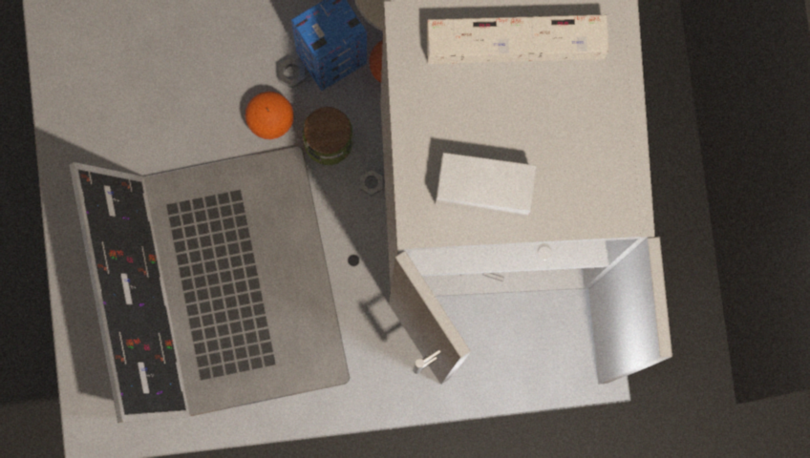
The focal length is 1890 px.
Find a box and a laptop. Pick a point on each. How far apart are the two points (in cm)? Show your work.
Box: pixel (330, 41), depth: about 261.1 cm
Laptop: pixel (209, 284), depth: about 274.9 cm
Difference across the image: about 38.6 cm
Depth difference = 274.9 - 261.1 = 13.8 cm
Distance = sqrt(difference across the image^2 + depth difference^2) = sqrt(38.6^2 + 13.8^2) = 41.0 cm
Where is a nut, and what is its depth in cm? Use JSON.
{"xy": [368, 176], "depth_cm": 277.1}
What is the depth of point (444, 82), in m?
2.21
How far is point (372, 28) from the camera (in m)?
2.82
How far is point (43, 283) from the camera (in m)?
3.39
